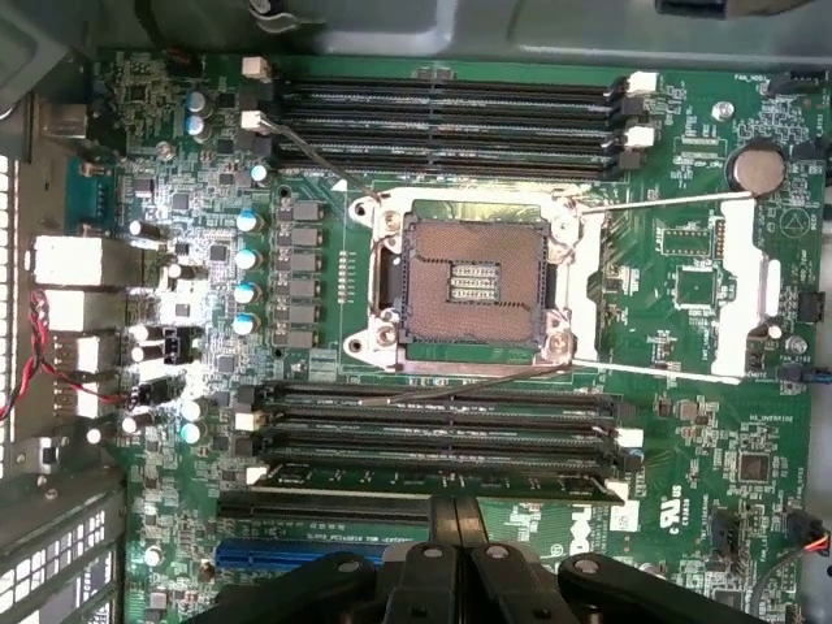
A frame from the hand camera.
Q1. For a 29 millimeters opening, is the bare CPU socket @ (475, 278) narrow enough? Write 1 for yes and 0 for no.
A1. 0

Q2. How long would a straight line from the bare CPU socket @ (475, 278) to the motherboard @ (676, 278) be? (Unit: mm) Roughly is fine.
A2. 84

